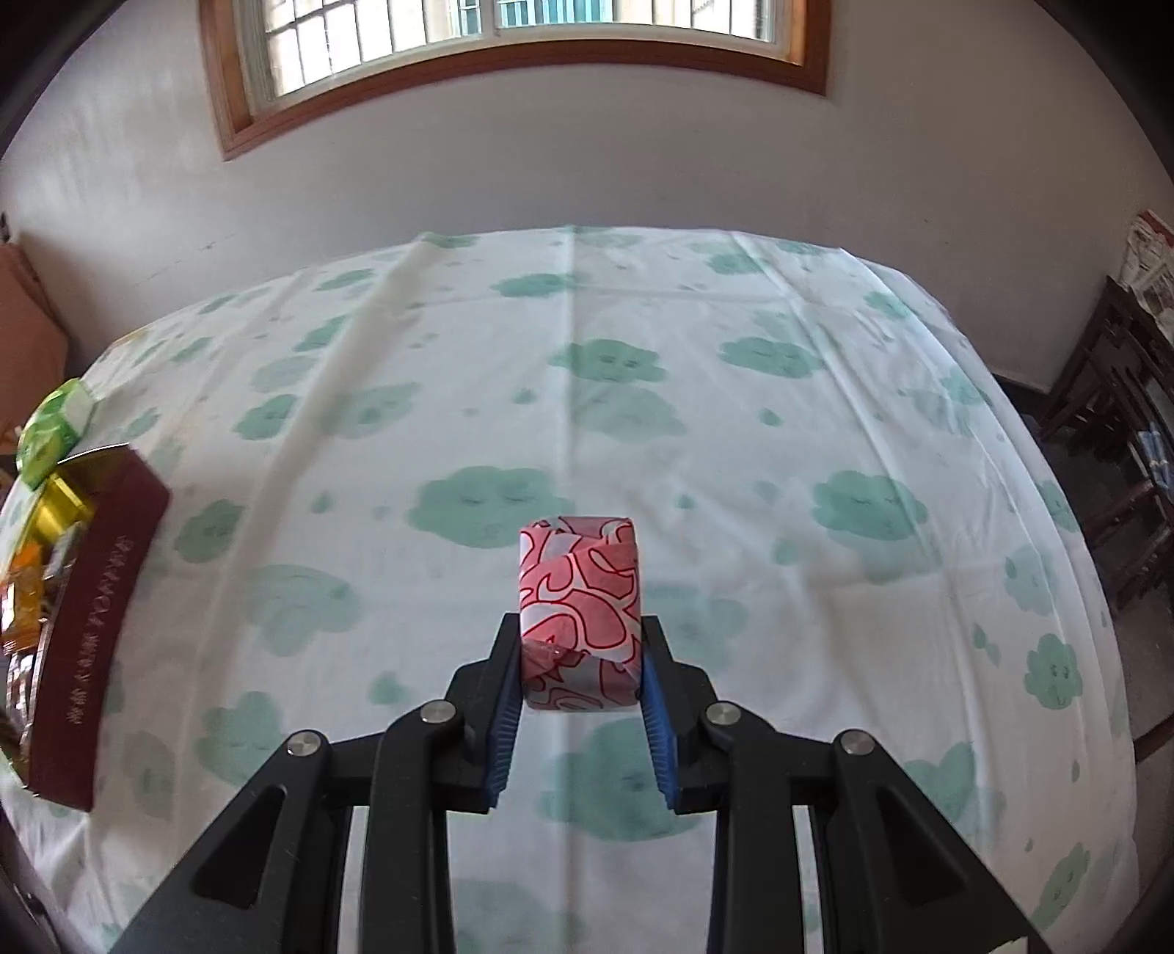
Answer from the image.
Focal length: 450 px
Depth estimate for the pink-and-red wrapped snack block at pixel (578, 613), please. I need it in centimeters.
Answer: about 10.6 cm
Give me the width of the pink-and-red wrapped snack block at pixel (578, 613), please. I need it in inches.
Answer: about 1.1 in
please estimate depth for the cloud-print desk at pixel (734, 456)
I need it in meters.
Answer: about 0.212 m
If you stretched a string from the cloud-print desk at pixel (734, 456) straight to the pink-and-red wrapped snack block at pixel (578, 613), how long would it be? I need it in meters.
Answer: about 0.141 m
